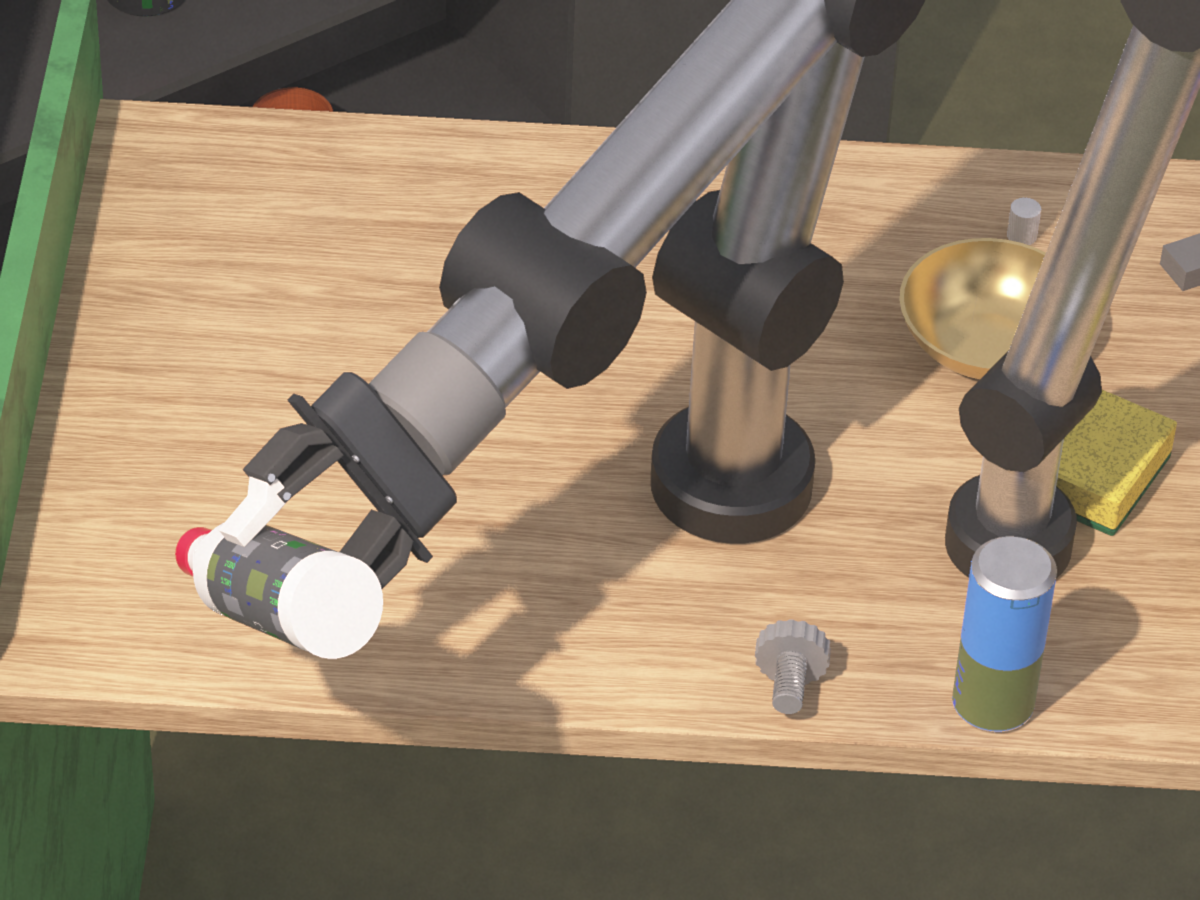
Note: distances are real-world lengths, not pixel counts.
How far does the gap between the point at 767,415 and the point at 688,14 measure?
1469 mm

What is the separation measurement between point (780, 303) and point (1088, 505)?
0.971 feet

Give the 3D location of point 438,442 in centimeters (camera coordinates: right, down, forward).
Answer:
(-9.3, -0.4, 232.6)

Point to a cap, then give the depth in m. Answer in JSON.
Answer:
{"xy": [1024, 221], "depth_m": 2.880}

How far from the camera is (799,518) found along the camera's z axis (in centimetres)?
269.6

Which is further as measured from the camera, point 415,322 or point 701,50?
point 415,322

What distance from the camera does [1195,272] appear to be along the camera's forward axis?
2861 millimetres

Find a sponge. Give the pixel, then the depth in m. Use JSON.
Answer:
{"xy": [1113, 460], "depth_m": 2.701}

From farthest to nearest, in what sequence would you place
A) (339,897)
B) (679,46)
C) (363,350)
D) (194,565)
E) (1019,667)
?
(679,46) → (339,897) → (363,350) → (1019,667) → (194,565)

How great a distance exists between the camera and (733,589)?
2656 millimetres

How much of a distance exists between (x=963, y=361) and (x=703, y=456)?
211 millimetres

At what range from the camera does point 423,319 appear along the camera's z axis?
2.825m

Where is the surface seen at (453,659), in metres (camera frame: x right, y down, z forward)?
(-0.095, 0.135, 2.605)

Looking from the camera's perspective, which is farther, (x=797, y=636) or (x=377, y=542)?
(x=797, y=636)

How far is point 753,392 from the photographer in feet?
8.566

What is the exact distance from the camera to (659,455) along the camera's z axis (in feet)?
8.827

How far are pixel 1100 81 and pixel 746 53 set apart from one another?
6.434ft

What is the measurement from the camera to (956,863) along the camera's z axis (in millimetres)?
3558

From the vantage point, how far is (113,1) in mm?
3864
